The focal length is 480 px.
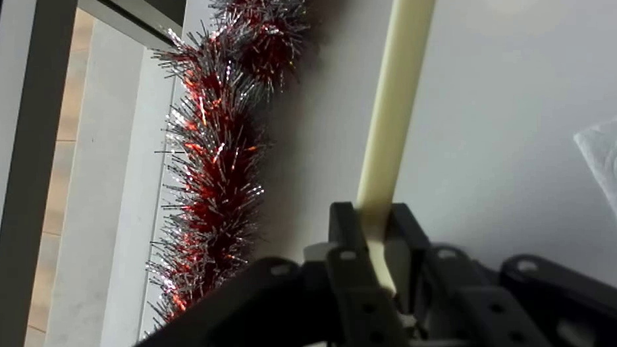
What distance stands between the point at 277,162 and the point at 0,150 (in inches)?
11.45

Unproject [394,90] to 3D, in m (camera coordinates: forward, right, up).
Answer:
(0.141, 0.025, 0.024)

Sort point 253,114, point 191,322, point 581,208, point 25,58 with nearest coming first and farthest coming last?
point 191,322, point 581,208, point 253,114, point 25,58

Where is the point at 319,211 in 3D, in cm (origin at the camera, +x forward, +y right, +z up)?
(38.8, 0.8, -3.0)

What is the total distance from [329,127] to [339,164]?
0.032 meters

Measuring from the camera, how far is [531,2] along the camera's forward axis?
0.349 metres

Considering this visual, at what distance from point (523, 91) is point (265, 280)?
291mm

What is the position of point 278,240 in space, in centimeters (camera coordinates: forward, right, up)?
(39.8, -2.5, -5.6)

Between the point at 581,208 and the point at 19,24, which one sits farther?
the point at 19,24

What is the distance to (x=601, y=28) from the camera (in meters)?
0.331

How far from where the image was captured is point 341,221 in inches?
6.09

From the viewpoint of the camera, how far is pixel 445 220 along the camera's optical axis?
0.352 metres

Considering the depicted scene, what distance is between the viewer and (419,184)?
36.2 cm

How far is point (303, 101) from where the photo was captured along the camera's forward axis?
1.329 ft

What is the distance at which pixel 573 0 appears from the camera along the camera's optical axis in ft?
1.114

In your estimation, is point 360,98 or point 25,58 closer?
point 360,98

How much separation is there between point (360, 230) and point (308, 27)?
28.9 centimetres

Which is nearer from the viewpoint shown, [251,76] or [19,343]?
[251,76]

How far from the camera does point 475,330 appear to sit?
94mm

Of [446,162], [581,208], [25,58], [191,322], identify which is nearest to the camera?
[191,322]

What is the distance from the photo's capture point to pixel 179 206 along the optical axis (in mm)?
384

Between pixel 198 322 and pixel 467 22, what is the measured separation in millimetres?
331

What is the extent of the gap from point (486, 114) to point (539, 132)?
0.036 meters
